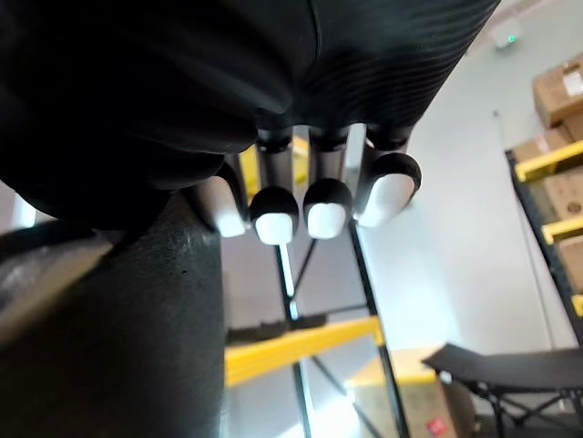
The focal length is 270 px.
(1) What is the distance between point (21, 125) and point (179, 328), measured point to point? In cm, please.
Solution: 5 cm.
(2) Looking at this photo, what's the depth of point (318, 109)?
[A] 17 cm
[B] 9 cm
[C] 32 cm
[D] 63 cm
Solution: [B]
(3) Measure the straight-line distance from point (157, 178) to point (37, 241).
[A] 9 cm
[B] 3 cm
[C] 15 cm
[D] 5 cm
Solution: [B]
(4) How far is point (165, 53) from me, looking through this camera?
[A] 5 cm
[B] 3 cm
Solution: [A]
